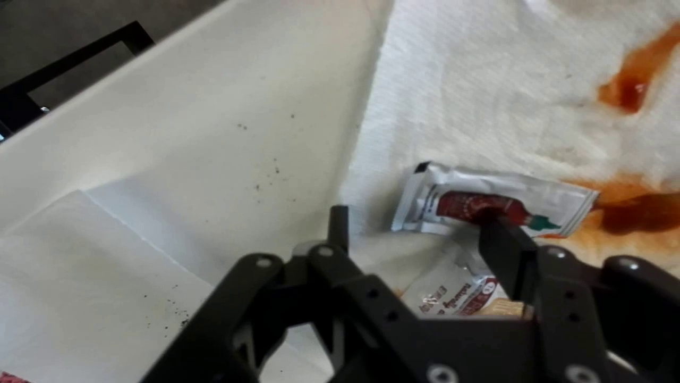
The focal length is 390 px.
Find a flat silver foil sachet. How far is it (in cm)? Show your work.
Pixel: (504, 192)
Endpoints: (401, 195), (592, 208)
Size in the image = √((592 - 401)² + (208 - 195)²) = 191 px
Physical size ≈ 7.8 cm
Depth = focal length × physical size / size in the image = 390 × 7.8 / 191 = 15.9 cm
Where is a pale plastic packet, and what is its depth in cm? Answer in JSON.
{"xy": [457, 288], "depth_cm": 18.5}
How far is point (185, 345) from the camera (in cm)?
8.5
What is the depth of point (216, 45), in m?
0.132
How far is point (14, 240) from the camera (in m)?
0.196
